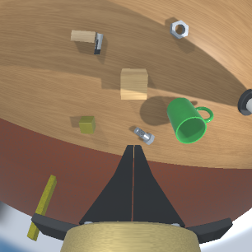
> How far am I from the battery, measured at the fingertips?
(1) 53.6 cm
(2) 25.7 cm
(3) 12.3 cm
(4) 111.9 cm
2
> Gripper aimed at the block @ (133, 84), within 1.7 cm?
(1) No
(2) Yes
1
> What lateral offset do the fingertips have to make up to be aligned with the nut?
(1) 11.2 cm right
(2) 11.2 cm left
1
> how far from the bolt are the gripper tips right now
(1) 27.8 cm
(2) 7.6 cm
(3) 53.4 cm
(4) 14.5 cm
1
> What is the projected distance from the fingertips to the nut along the approach direction?
(1) 100.0 cm
(2) 9.4 cm
(3) 20.7 cm
(4) 45.5 cm
3
